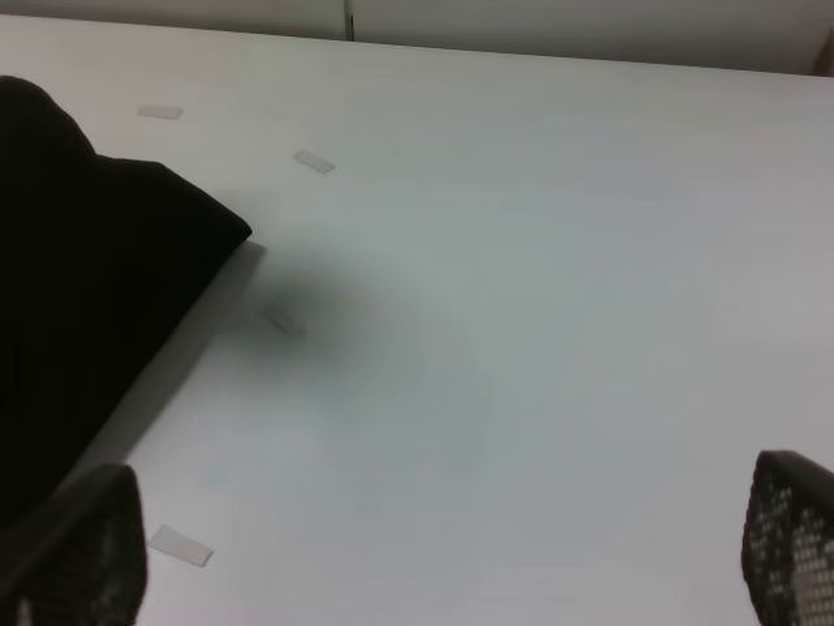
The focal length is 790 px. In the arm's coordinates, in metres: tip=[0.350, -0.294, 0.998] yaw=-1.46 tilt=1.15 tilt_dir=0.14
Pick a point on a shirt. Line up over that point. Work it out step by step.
Shirt: at (78, 260)
Spot straight below the gripper: below the picture
Error right in the picture ≈ -0.167 m
Error up in the picture ≈ 0.227 m
Picture right, in the arm's axes = (cos(yaw), sin(yaw)) = (cos(-1.46), sin(-1.46)) = (0.111, -0.994)
Picture up, in the arm's axes = (-sin(yaw), cos(yaw)) = (0.994, 0.111)
Move = error right × picture right + error up × picture up = -0.167 × (0.111, -0.994) + 0.227 × (0.994, 0.111) = (0.207, 0.191) m
New position = tip + move = (0.350, -0.294) + (0.207, 0.191) = (0.557, -0.103) m
Distance to move = √(0.207² + 0.191²) = 0.282 m
Lined up already (within 0.02 m)? 0.282 ≥ 0.02, so no
